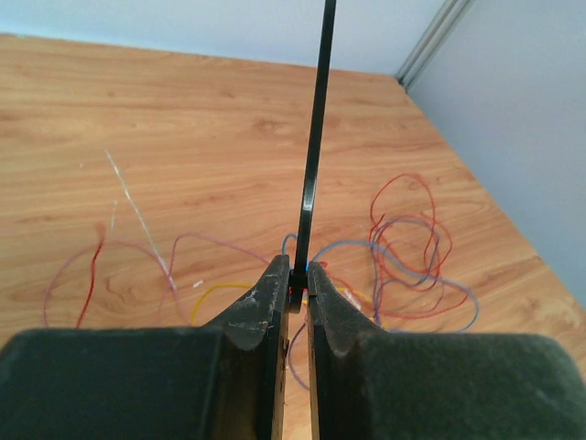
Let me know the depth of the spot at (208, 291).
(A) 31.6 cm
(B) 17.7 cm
(A)
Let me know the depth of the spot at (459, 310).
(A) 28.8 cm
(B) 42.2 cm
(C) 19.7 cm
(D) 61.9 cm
(B)
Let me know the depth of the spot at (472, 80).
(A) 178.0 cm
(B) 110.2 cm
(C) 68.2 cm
(C)
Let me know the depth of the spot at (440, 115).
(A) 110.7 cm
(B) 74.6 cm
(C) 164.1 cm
(B)
